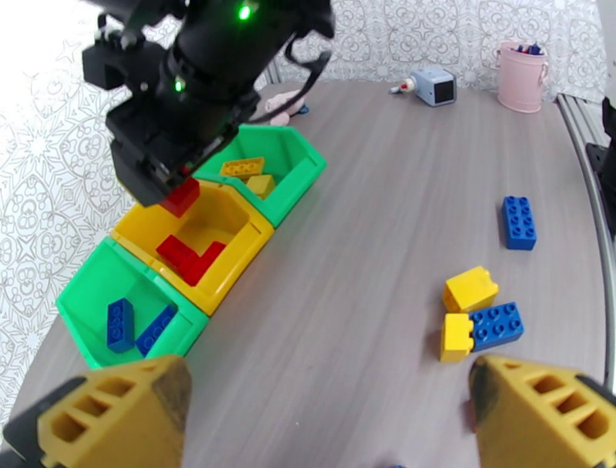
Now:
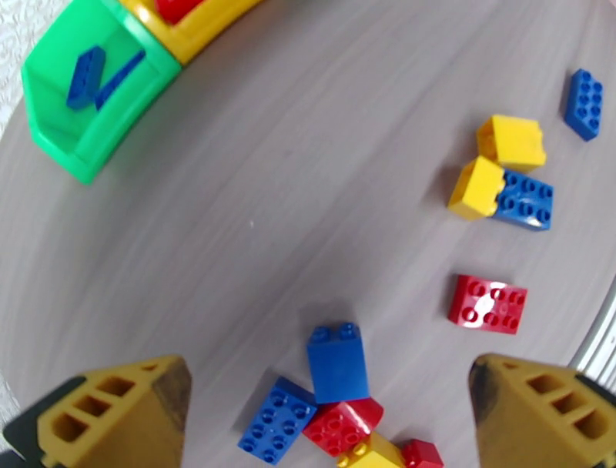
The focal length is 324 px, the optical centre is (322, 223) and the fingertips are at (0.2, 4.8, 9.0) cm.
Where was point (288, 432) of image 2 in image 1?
out of view
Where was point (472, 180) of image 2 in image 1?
[447, 332]
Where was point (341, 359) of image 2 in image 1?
out of view
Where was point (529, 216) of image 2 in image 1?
[503, 332]
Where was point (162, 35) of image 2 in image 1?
[187, 292]
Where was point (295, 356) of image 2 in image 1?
out of view
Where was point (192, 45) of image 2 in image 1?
[213, 299]
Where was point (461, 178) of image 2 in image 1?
[442, 335]
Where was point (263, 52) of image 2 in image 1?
[268, 297]
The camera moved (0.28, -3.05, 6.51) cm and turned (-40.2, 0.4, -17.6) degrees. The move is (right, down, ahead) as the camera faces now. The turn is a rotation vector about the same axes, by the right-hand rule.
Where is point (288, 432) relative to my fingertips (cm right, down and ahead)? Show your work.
Match in image 1: out of view, so can't triangulate
Estimated depth ~ 17.5 cm
Right of the camera ~ -2.3 cm
Down from the camera ~ 13.8 cm
From the fingertips = (right, down, depth) - fingertips = (-2.3, 13.8, 17.5) - (0.2, 4.8, 9.0) = (-2.5, 9.0, 8.5) cm
If I closed now, would that point be between the fingertips? no
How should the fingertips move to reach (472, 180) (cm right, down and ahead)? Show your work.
Match in image 1: (447, 332)
Lens distortion: too large to triangulate
Estimated depth ~ 17.3 cm
Right of the camera ~ 8.8 cm
Down from the camera ~ -2.5 cm
From the fingertips = (right, down, depth) - fingertips = (8.8, -2.5, 17.3) - (0.2, 4.8, 9.0) = (8.6, -7.3, 8.3) cm
If I closed now, would that point be between the fingertips? no
